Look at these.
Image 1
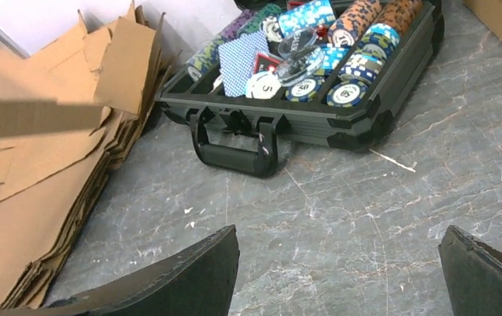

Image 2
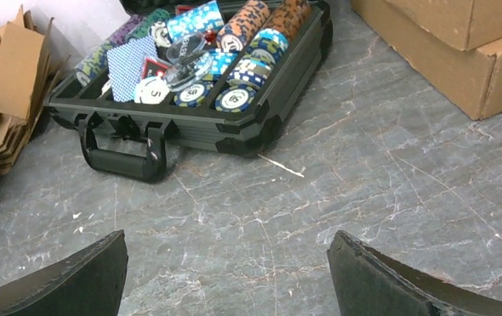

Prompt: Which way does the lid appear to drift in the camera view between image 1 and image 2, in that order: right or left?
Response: left

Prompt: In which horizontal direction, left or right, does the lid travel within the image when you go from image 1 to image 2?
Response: left

